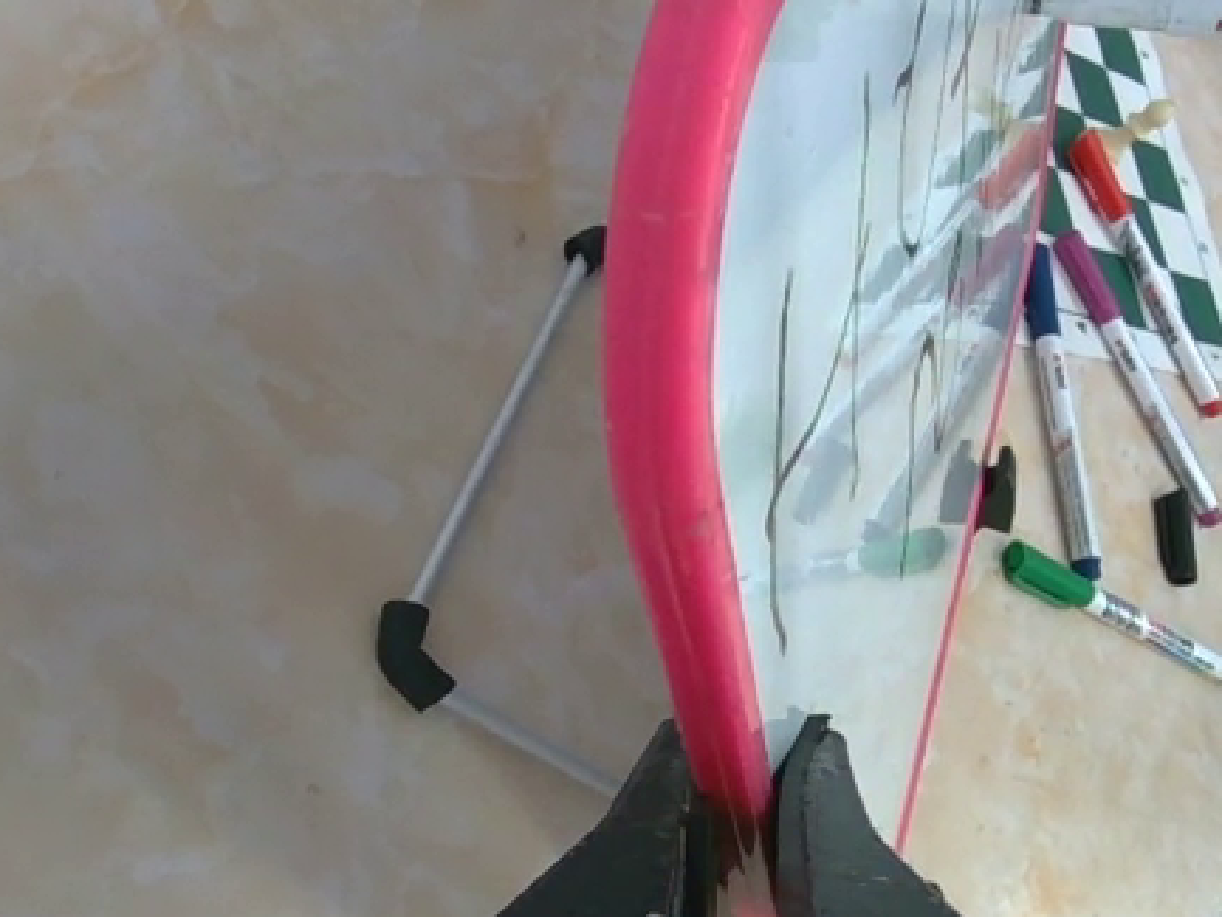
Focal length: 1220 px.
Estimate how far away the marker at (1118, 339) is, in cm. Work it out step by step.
Physical span ≈ 14.1 cm
Edge pixels: (1063, 235), (1217, 524)
Span in the image = √((1217 − 1063)² + (524 − 235)²) = 327 px
Distance from the camera = focal length × physical span ÷ span in the image = 1220 × 14.1 ÷ 327 = 52.6 cm
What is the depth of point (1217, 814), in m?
0.48
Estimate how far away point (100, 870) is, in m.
0.23
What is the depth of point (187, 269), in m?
0.28
